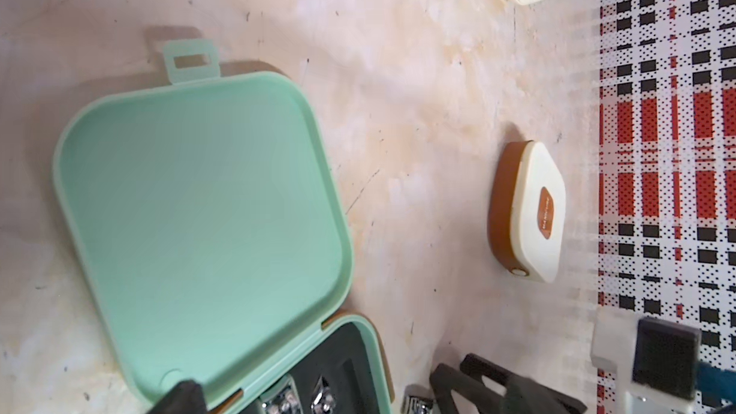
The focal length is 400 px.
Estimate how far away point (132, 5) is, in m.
0.140
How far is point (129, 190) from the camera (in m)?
0.136
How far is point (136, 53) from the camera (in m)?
0.141
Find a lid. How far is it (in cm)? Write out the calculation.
Location: (193, 174)
Edges: (161, 87), (260, 370)
Size in the image = sqrt((260 - 161)**2 + (370 - 87)**2) = 300 px
True size ~ 10.7 cm
Depth = focal length * true size / size in the image = 400 * 10.7 / 300 = 14.3 cm
